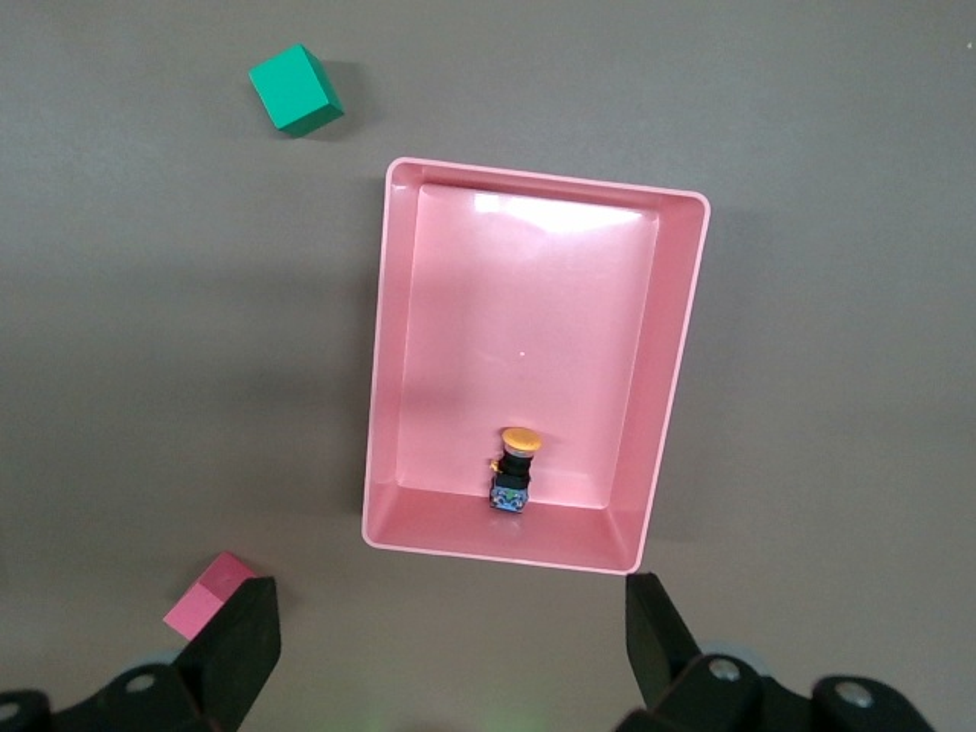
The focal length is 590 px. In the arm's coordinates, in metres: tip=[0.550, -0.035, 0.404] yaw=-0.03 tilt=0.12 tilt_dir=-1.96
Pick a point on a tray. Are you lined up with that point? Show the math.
Tray: pixel (383, 351)
Spot straight below the gripper: (494, 330)
Offset right in the picture ≈ -0.092 m
Offset up in the picture ≈ -0.006 m
Picture right, in the arm's axes = (cos(yaw), sin(yaw)) = (cos(-0.03), sin(-0.03)) = (1.000, -0.030)
Picture up, in the arm's axes = (-sin(yaw), cos(yaw)) = (0.030, 1.000)
Move = offset right · picture right + offset up · picture up = -0.092 · (1.000, -0.030) + (-0.006) · (0.030, 1.000) = (-0.092, -0.003) m
Target = tip + move = (0.550, -0.035) + (-0.092, -0.003) = (0.458, -0.038) m
Distance to move = √((-0.092)² + (-0.003)²) = 0.092 m
Lined up (within 0.02 m)? 0.092 ≥ 0.02, so no
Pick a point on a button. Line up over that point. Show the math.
Button: pixel (514, 470)
Spot straight below the gripper: (494, 330)
Offset right in the picture ≈ 0.019 m
Offset up in the picture ≈ -0.131 m
Picture right, in the arm's axes = (cos(yaw), sin(yaw)) = (cos(-0.03), sin(-0.03)) = (1.000, -0.030)
Picture up, in the arm's axes = (-sin(yaw), cos(yaw)) = (0.030, 1.000)
Move = offset right · picture right + offset up · picture up = 0.019 · (1.000, -0.030) + (-0.131) · (0.030, 1.000) = (0.015, -0.132) m
Target = tip + move = (0.550, -0.035) + (0.015, -0.132) = (0.565, -0.167) m
Distance to move = √(0.015² + (-0.132)²) = 0.133 m
Lined up before moving (within 0.02 m)? 0.133 ≥ 0.02, so no
